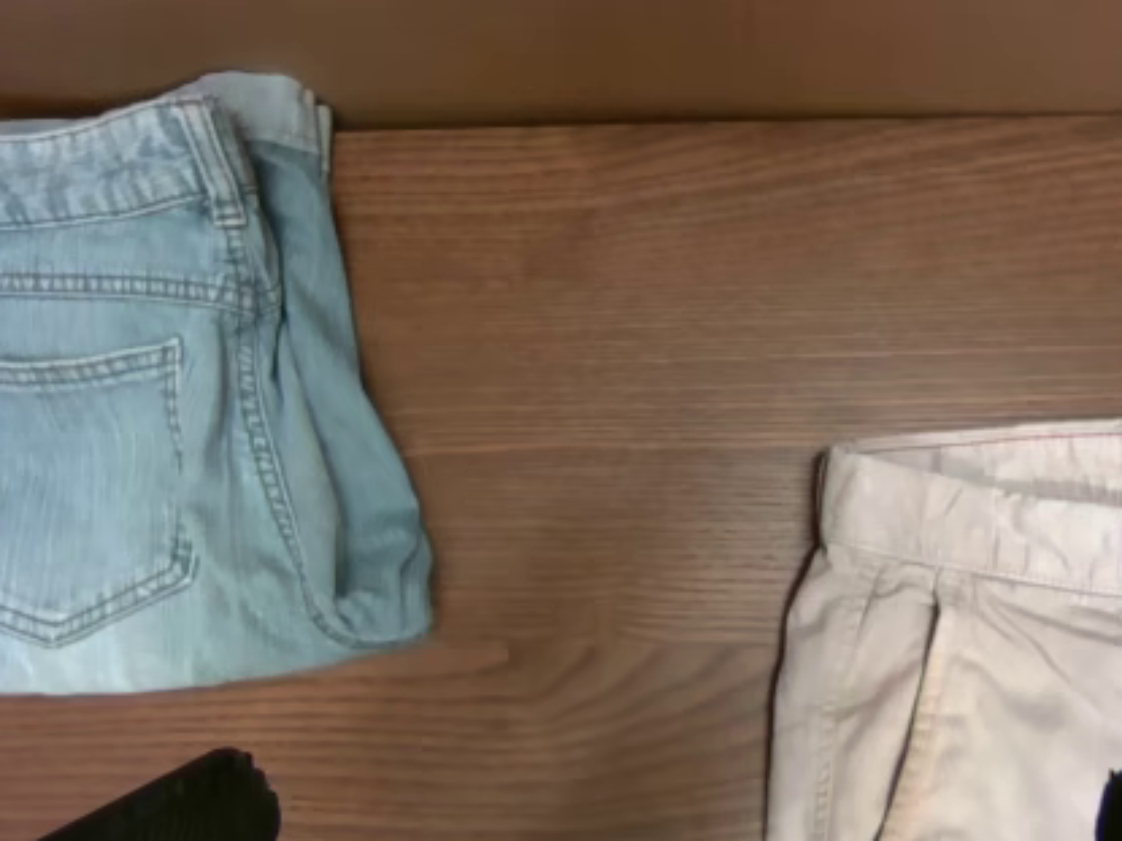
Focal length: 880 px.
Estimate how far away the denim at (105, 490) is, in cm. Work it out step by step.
Real span ~ 24.7 cm
Edge pixels: (51, 122), (136, 692)
Span in pixels = sqrt((136 - 51)**2 + (692 - 122)**2) = 576 px
Depth = focal length * real span / span in pixels = 880 * 24.7 / 576 = 37.7 cm
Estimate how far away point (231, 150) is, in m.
0.366
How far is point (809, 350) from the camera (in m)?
0.412
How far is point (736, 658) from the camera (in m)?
0.391
